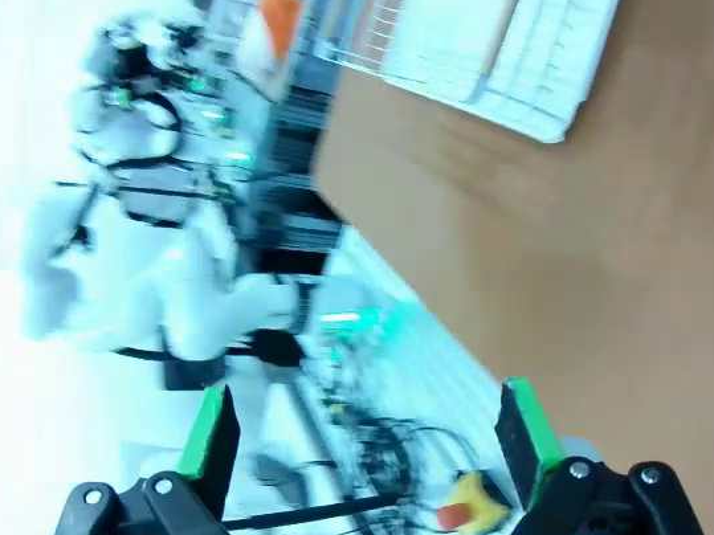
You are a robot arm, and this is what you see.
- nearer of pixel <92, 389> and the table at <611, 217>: the table at <611, 217>
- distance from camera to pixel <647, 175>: 39 centimeters
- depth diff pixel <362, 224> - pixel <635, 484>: 77 centimeters
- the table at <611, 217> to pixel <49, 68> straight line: 463 centimeters
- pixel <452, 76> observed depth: 66 centimeters
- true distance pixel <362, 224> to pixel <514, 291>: 38 centimeters
